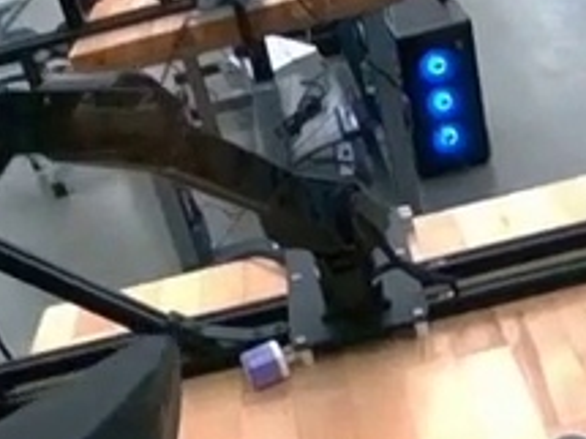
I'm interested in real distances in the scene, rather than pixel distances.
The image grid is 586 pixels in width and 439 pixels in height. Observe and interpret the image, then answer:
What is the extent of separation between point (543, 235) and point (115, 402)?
80.0 cm

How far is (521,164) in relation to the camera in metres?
2.708

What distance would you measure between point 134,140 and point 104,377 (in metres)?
0.455

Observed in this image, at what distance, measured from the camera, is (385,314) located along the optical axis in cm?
79.0

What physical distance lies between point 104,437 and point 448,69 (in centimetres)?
264.9

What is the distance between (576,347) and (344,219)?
21.8cm

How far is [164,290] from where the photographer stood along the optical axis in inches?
37.85

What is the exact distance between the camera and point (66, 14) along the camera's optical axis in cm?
206.3

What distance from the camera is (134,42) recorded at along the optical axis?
191.9cm

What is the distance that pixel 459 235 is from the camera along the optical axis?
900 mm

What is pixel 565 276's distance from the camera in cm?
78.9

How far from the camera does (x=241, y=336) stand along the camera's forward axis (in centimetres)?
81.1

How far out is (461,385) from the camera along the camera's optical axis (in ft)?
2.343

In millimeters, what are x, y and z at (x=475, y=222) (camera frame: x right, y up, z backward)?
(191, -2, -919)

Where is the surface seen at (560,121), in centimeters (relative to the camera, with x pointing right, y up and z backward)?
(88.0, 32.4, -287.8)

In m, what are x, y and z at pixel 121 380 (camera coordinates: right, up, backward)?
(-0.017, -0.016, -0.090)

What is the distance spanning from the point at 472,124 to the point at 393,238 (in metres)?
1.922
